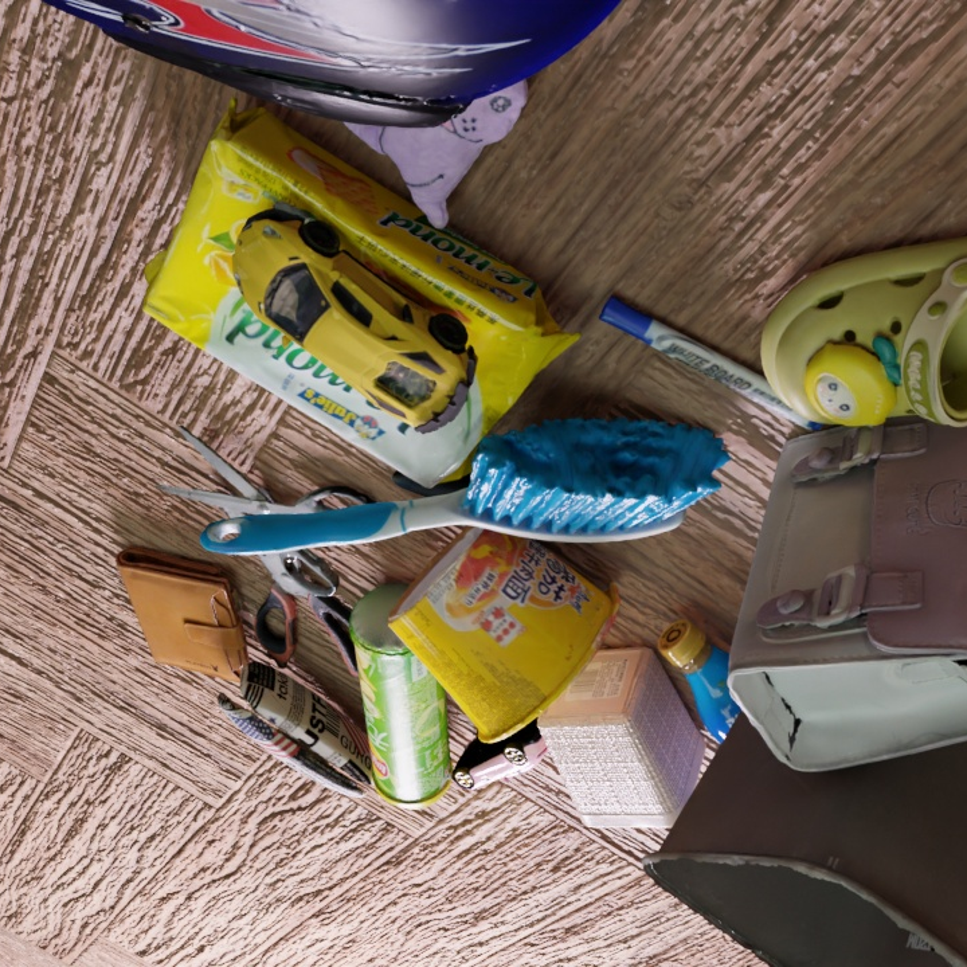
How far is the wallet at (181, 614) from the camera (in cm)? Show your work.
Edge pixels: (119, 551), (237, 680)
Actual size across the line of sight ~ 15.1 cm
Size in the image = sqrt((237 - 119)**2 + (680 - 551)**2) = 175 px
Focal length ~ 1230 px
Depth = focal length * actual size / size in the image = 1230 * 15.1 / 175 = 106.1 cm
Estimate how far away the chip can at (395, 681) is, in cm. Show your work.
Edge pixels: (385, 582), (420, 808)
Actual size across the line of sight ~ 18.6 cm
Size in the image = sqrt((420 - 385)**2 + (808 - 582)**2) = 229 px
Depth = focal length * actual size / size in the image = 1230 * 18.6 / 229 = 99.9 cm
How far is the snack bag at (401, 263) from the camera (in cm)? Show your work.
Edge pixels: (188, 197), (514, 404)
Actual size across the line of sight ~ 23.3 cm
Size in the image = sqrt((514 - 188)**2 + (404 - 197)**2) = 386 px
Depth = focal length * actual size / size in the image = 1230 * 23.3 / 386 = 74.2 cm
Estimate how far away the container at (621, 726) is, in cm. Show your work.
Edge pixels: (622, 648), (622, 828)
Actual size across the line of sight ~ 13.6 cm
Size in the image = 828 - 648 = 180 px
Depth = focal length * actual size / size in the image = 1230 * 13.6 / 180 = 92.9 cm
